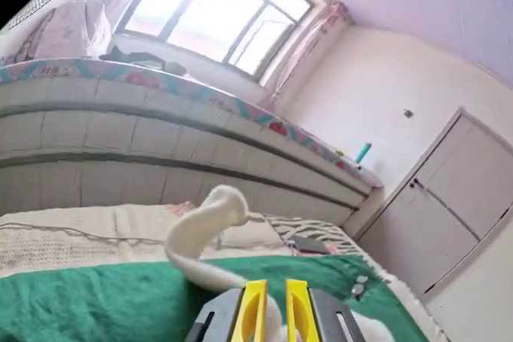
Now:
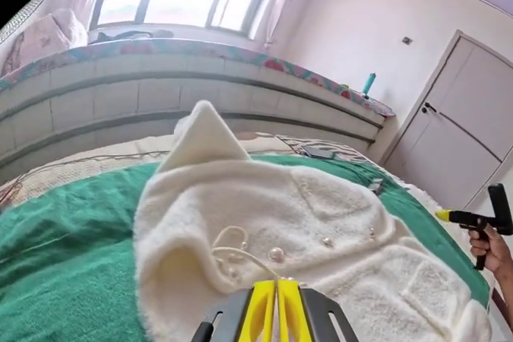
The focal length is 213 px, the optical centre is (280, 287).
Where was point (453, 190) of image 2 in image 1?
[428, 266]
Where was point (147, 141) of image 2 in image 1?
[127, 214]
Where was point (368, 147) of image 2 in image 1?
[351, 215]
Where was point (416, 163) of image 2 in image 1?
[396, 236]
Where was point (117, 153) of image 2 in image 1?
[91, 230]
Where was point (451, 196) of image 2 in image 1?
[425, 270]
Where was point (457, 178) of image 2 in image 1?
[433, 253]
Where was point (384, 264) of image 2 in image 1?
out of view
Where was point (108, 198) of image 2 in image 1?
[76, 321]
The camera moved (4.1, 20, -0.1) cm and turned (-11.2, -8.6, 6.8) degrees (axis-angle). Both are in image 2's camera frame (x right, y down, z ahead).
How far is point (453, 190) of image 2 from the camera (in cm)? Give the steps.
Same point in image 1: (428, 266)
Lens distortion: too large to triangulate
Depth by eye: about 166.9 cm
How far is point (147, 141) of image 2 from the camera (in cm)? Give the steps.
Same point in image 1: (127, 214)
Lens distortion: too large to triangulate
Depth by eye: about 47.4 cm
